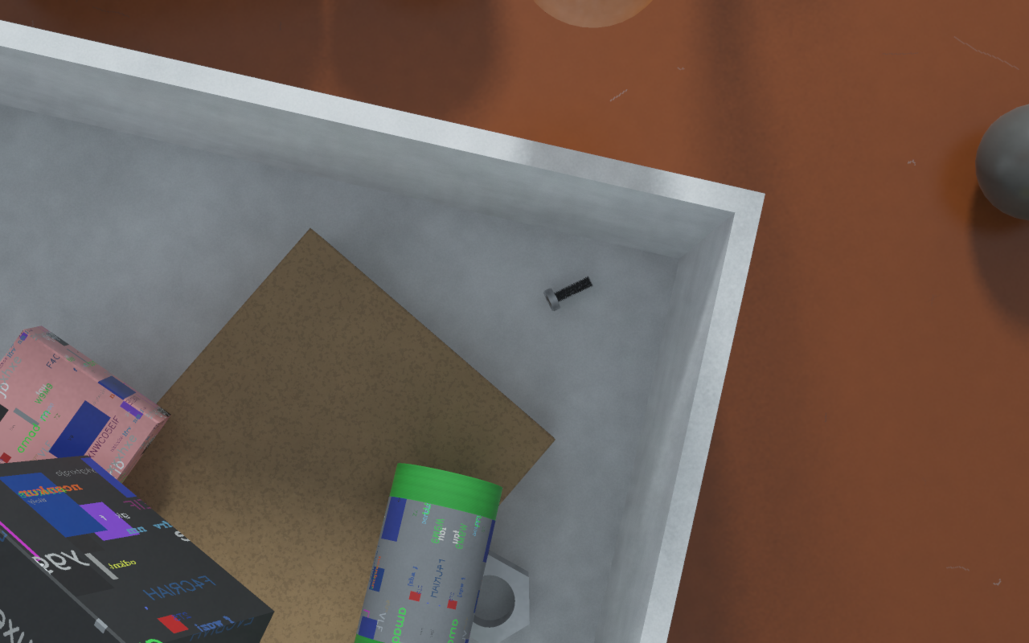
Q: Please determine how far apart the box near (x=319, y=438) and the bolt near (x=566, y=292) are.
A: 5.6 inches.
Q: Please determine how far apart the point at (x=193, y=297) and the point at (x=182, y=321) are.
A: 0.5 inches.
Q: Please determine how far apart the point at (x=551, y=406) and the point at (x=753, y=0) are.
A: 9.1 inches.
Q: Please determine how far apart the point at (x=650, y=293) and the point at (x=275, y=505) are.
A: 8.3 inches.
